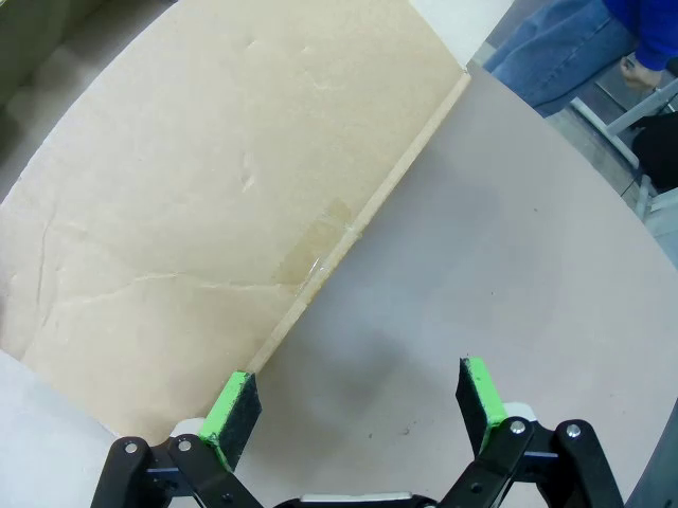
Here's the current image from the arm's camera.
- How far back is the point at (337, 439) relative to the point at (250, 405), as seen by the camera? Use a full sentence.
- Compared with the point at (250, 405), the point at (337, 439) is farther from the lens by 11.2 centimeters.
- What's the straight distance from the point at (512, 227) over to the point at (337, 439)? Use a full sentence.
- The distance of the point at (512, 227) from the point at (337, 439) is about 21.3 centimeters.
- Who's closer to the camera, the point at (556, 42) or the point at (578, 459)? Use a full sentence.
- Of the point at (556, 42) and the point at (578, 459), the one in front from the camera's view is the point at (578, 459).
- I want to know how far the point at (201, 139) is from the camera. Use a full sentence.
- In this image, the depth of the point at (201, 139) is roughly 12.9 centimeters.
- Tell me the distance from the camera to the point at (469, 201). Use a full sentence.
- Relative to the camera, the point at (469, 201) sits at a depth of 28.8 centimeters.
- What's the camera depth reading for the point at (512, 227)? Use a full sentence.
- The point at (512, 227) lies at roughly 29.0 centimeters from the camera.
